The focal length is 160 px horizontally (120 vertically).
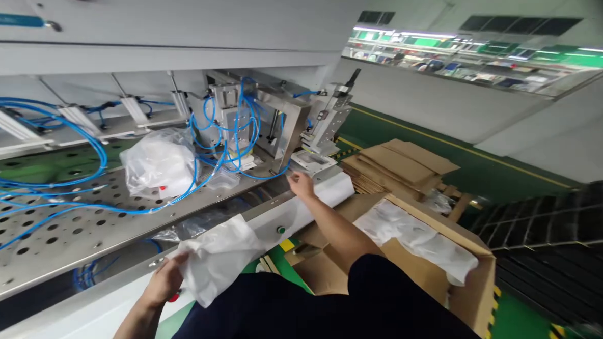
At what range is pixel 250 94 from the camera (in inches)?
19.28

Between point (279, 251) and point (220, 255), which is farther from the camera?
point (279, 251)

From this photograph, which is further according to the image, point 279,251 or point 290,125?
point 279,251

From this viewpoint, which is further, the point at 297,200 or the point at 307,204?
the point at 297,200

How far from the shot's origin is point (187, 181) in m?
0.473

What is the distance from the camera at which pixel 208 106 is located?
42.7 centimetres

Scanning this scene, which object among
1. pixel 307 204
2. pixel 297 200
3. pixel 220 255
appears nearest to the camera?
pixel 220 255

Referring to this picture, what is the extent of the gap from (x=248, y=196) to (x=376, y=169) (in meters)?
1.562

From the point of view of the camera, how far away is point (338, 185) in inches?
30.15

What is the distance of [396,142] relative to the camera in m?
2.490

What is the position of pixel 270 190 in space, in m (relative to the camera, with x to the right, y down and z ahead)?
(-0.214, 0.190, 1.092)

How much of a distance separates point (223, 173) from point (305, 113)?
40.2 cm

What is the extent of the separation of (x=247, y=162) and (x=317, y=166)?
290 mm

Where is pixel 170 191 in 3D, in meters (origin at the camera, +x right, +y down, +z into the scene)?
(-0.452, 0.103, 0.467)

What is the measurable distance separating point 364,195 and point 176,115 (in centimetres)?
98.3

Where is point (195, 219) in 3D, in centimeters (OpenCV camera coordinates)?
(-52.9, 33.7, 70.6)

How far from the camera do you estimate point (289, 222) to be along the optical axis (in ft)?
1.921

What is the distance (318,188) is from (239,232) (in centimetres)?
44.2

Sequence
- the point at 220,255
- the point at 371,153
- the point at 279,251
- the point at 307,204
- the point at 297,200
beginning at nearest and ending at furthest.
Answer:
1. the point at 220,255
2. the point at 307,204
3. the point at 297,200
4. the point at 279,251
5. the point at 371,153

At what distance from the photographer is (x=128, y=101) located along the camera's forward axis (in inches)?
15.22

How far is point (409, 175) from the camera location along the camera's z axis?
6.661 feet

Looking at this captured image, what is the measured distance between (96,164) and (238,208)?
0.674 meters

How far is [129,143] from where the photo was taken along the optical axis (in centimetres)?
52.0
